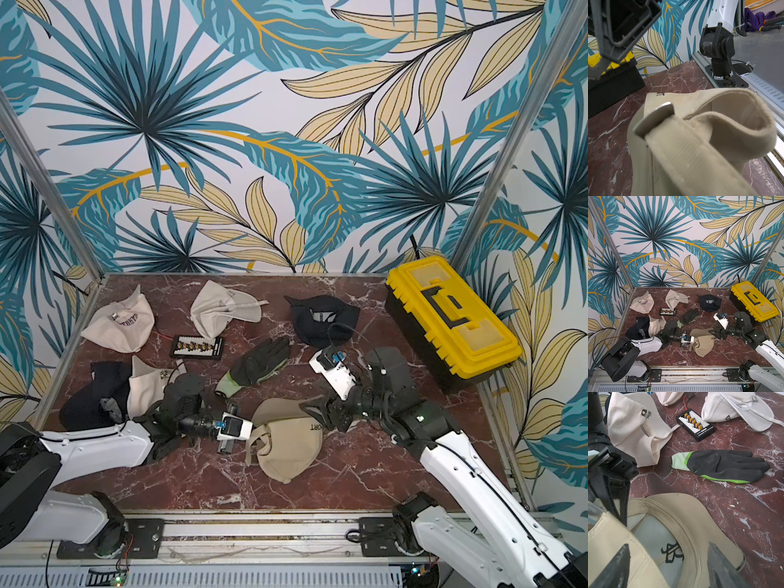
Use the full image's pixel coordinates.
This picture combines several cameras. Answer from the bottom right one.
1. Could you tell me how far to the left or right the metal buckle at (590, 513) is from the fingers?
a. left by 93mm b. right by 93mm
a
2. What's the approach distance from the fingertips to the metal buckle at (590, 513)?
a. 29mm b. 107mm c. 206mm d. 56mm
d
